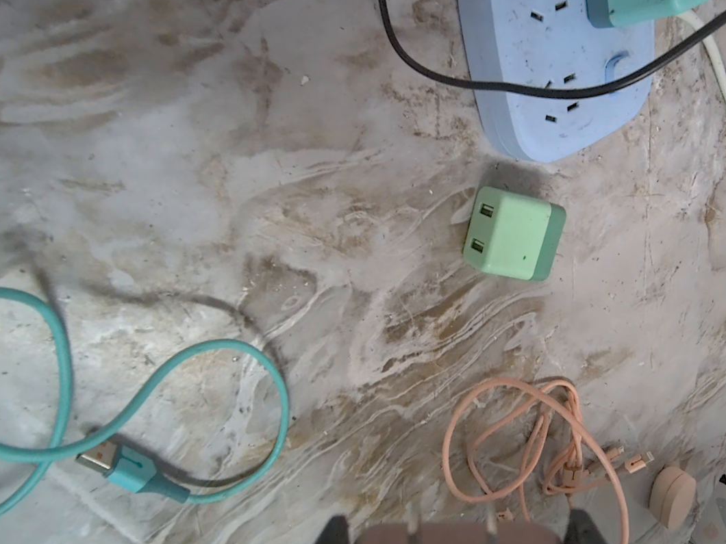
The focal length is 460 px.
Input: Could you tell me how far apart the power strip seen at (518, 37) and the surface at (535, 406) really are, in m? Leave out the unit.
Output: 0.226
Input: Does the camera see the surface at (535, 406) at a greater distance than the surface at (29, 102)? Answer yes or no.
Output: yes
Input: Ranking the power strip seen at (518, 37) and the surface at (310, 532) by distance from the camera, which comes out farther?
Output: surface at (310, 532)
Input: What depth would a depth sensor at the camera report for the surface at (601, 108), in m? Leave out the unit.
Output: 0.215
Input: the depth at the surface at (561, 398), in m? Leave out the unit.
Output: 0.317
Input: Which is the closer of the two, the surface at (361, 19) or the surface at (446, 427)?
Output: surface at (361, 19)
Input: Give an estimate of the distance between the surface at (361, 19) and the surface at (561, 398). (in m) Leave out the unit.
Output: 0.265
